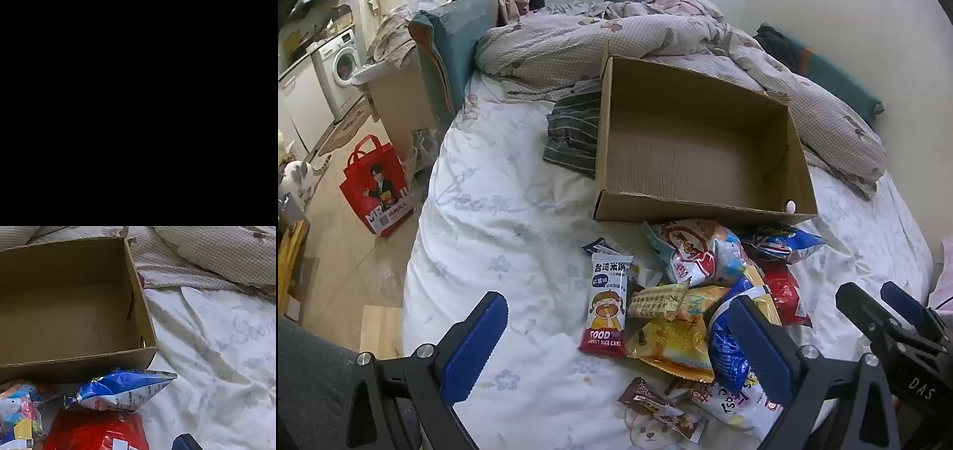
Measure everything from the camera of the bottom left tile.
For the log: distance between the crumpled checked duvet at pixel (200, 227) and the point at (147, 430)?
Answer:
Roughly 42cm in a straight line.
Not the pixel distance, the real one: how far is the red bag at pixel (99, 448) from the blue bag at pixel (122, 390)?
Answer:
I'd say 6cm.
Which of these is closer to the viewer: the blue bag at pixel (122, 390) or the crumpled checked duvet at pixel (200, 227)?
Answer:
Should be the blue bag.
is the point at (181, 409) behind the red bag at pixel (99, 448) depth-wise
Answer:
Yes
